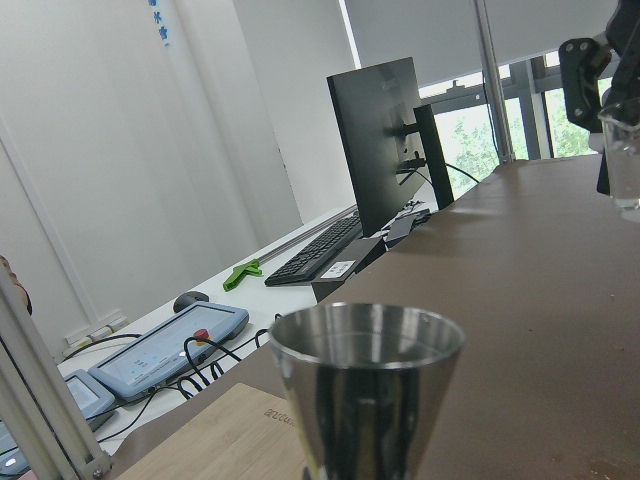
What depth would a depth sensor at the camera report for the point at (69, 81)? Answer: 2.30 metres.
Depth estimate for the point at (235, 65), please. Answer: 2.29 metres.
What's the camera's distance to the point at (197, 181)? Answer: 2.72 metres.
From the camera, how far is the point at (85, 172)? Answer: 2.35 metres.
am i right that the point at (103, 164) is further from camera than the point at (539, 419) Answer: Yes.
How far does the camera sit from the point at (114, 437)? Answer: 0.73 metres.
